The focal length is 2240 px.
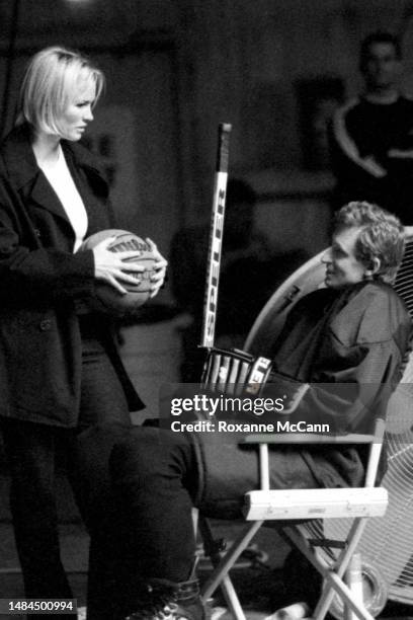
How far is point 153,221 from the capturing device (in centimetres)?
908

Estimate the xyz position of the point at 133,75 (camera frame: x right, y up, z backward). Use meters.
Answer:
(-0.29, 0.94, -8.93)

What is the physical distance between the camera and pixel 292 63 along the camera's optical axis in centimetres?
903

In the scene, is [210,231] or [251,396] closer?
[251,396]

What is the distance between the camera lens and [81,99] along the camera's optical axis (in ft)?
22.2

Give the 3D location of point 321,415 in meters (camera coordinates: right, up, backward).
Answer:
(0.33, -0.31, -6.46)

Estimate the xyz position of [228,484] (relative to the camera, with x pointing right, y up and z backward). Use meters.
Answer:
(0.06, -0.48, -6.20)

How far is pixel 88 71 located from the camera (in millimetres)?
6766

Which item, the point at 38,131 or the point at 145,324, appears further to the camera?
the point at 145,324

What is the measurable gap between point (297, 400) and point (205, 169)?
2.76 metres

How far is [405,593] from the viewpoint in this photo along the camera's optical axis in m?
7.54

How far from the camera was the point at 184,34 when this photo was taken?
8953 millimetres

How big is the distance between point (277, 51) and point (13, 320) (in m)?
2.62

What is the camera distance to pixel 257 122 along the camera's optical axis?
29.7 ft

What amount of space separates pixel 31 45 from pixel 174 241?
0.98 meters

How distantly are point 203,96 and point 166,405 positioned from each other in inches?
95.0

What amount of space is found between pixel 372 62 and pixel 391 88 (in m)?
0.14

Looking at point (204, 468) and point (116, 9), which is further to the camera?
point (116, 9)

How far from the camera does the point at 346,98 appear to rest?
9039mm

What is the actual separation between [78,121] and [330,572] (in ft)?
5.11

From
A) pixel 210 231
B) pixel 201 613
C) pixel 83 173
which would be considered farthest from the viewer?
pixel 210 231

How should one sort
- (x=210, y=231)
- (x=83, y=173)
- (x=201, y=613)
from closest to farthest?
(x=201, y=613), (x=83, y=173), (x=210, y=231)

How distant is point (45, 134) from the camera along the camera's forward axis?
273 inches
